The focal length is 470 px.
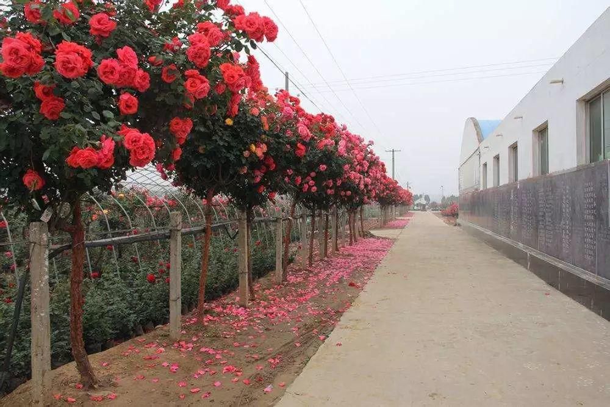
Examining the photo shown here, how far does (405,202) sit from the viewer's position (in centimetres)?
5903

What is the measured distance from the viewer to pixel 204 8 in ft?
12.0

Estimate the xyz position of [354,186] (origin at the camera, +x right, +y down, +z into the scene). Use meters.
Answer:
(1.38, -0.47, 12.88)

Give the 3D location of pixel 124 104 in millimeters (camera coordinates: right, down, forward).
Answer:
(-1139, -622, 2930)

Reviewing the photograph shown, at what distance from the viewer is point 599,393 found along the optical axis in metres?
3.77

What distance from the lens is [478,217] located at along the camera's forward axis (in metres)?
21.3

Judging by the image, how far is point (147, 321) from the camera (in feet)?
18.5

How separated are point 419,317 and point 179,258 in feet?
11.0

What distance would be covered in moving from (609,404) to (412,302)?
12.8 feet

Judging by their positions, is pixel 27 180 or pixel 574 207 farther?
pixel 574 207

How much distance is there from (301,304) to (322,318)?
33.6 inches

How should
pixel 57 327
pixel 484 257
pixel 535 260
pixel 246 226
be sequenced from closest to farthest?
1. pixel 57 327
2. pixel 246 226
3. pixel 535 260
4. pixel 484 257

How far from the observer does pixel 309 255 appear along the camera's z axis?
36.8ft

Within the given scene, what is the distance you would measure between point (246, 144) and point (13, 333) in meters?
3.09

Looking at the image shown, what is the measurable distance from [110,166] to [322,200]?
901 centimetres

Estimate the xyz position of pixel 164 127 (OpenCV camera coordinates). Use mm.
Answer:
(-1058, -574, 3500)

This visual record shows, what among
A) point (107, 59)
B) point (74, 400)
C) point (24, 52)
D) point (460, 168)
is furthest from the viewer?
point (460, 168)

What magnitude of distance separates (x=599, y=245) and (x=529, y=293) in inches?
84.4

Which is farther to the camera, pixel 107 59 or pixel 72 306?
pixel 72 306

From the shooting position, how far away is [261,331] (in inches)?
231

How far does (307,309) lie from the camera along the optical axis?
720 centimetres

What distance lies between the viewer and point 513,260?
12.6 metres

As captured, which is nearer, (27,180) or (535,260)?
(27,180)
